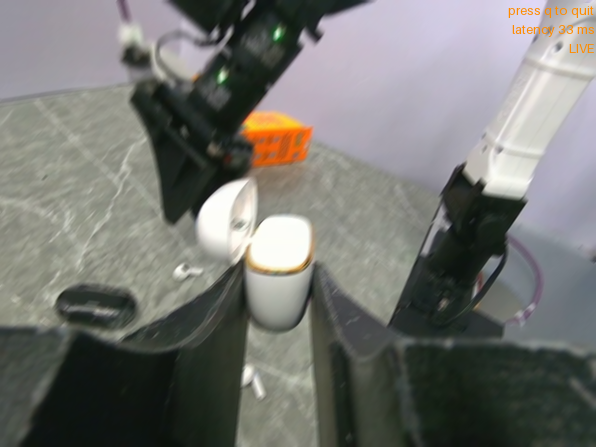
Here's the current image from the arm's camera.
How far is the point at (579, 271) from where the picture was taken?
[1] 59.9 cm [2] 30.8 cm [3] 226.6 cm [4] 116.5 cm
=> 1
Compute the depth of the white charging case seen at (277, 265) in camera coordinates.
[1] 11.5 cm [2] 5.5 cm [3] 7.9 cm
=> 1
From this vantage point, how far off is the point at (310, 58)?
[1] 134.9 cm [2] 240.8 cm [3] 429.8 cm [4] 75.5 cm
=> 4
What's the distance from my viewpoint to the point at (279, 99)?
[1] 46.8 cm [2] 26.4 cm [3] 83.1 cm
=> 3
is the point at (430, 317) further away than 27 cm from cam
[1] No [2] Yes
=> 2
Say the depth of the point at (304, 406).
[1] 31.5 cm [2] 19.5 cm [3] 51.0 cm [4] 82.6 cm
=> 1
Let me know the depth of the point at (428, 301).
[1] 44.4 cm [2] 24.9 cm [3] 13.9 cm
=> 1
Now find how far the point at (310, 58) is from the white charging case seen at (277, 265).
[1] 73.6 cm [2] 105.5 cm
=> 1
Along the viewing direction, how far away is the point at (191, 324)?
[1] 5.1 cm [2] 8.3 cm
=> 2
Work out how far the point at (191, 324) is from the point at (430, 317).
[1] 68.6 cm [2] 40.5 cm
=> 2
